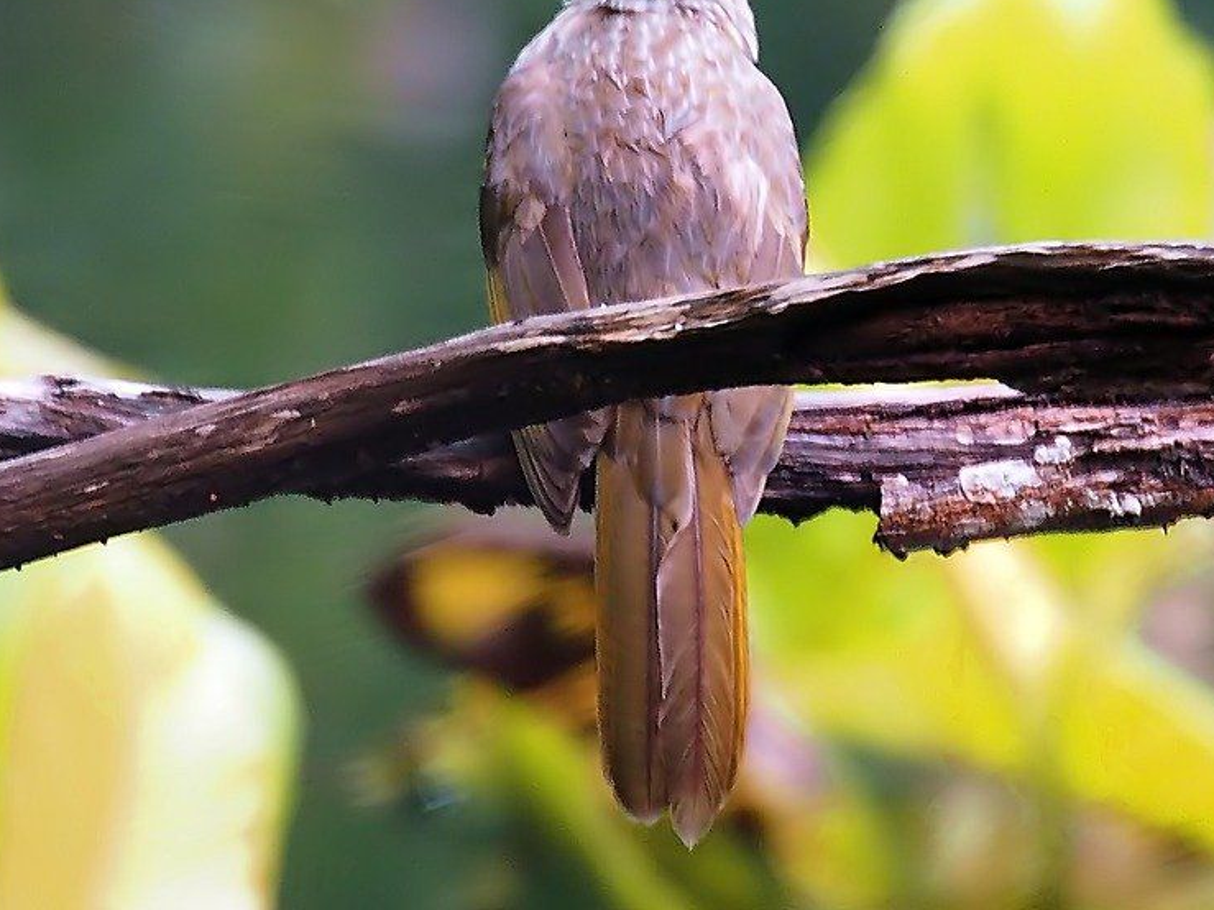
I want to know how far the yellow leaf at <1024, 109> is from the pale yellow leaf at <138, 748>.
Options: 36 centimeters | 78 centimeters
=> 36 centimeters
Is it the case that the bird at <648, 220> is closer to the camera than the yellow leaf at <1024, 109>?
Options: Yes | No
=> Yes
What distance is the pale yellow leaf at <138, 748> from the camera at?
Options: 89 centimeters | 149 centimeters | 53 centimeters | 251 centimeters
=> 89 centimeters
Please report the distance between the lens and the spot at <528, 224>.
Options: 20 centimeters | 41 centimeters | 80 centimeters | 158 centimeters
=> 80 centimeters
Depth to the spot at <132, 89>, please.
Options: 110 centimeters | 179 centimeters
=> 110 centimeters
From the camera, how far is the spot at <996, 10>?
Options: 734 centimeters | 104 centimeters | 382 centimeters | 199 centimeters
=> 104 centimeters
